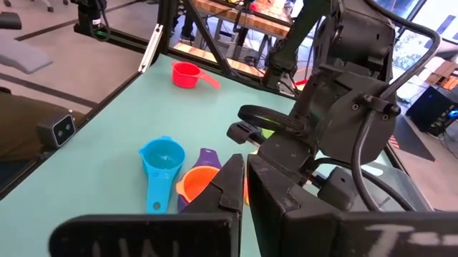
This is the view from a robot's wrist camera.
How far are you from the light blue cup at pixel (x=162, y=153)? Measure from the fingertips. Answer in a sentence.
From the fingertips, the distance to the light blue cup at pixel (x=162, y=153) comes to 339 mm.
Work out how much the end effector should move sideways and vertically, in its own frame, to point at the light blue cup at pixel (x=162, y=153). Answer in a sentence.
The in-plane displacement from the gripper axis to the light blue cup at pixel (x=162, y=153) amounts to 128 mm left and 138 mm down.
